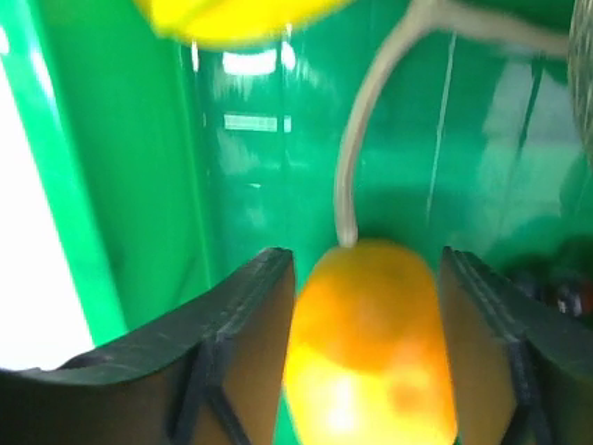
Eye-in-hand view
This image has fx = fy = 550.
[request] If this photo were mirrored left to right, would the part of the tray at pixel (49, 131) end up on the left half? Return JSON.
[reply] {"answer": "no"}
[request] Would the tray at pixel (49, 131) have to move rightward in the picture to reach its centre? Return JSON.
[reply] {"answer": "yes"}
